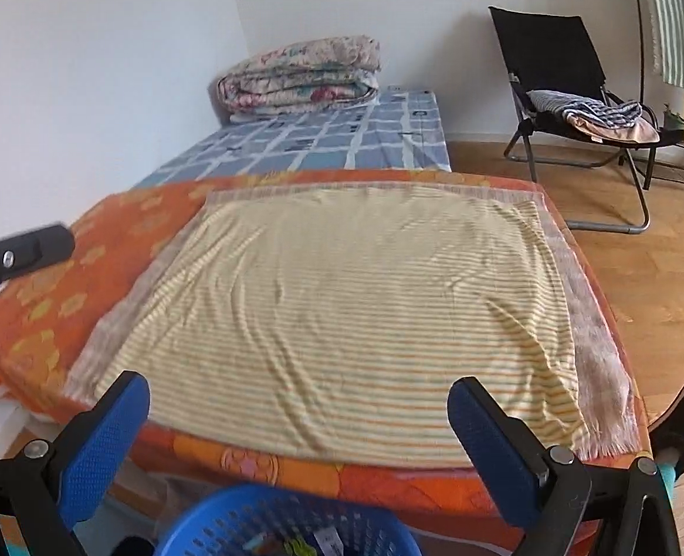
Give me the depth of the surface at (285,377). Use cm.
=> Roughly 30.5 centimeters.
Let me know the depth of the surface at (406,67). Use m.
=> Roughly 1.438 meters.
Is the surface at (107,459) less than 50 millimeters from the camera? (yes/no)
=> No.
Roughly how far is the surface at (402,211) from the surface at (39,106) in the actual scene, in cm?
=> Roughly 85.0 centimeters.
